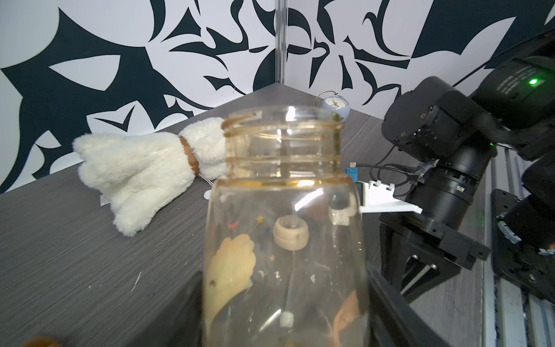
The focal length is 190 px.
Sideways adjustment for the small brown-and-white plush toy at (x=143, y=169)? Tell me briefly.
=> Approximately 21.3 cm to the left.
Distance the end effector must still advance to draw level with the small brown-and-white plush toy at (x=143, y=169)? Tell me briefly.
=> The small brown-and-white plush toy at (x=143, y=169): 20.0 cm.
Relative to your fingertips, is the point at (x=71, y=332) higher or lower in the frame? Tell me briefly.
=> The point at (x=71, y=332) is lower in the frame.
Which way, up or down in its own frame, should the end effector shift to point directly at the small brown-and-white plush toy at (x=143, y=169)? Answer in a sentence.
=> Go down.
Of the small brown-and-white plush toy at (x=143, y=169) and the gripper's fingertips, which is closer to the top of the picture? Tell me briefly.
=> The small brown-and-white plush toy at (x=143, y=169) is nearer the top of the picture than the gripper's fingertips.
